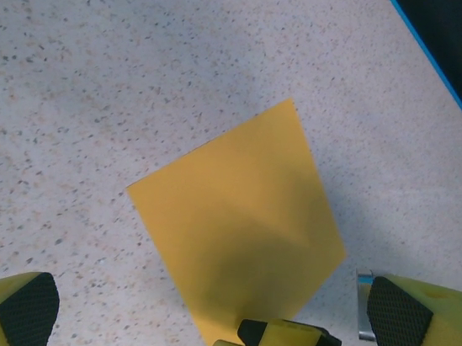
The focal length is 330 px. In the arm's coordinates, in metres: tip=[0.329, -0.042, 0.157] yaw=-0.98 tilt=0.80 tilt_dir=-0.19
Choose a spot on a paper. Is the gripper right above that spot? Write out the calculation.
Paper: pixel (236, 215)
Where the gripper would land: (81, 234)
Gap right in the picture ≈ 0.128 m
Gap up in the picture ≈ 0.008 m
Picture right, in the arm's axes = (cos(yaw), sin(yaw)) = (cos(-0.98), sin(-0.98)) = (0.557, -0.830)
Picture up, in the arm's axes = (-sin(yaw), cos(yaw)) = (0.830, 0.557)
Move = gap right * picture right + gap up * picture up = 0.128 * (0.557, -0.830) + 0.008 * (0.830, 0.557) = (0.078, -0.102) m
Goal = tip + move = (0.329, -0.042) + (0.078, -0.102) = (0.407, -0.144) m
Length of the move = sqrt(0.078^2 + (-0.102)^2) = 0.128 m
Lined up (within 0.02 m)? 0.128 >= 0.02, so no
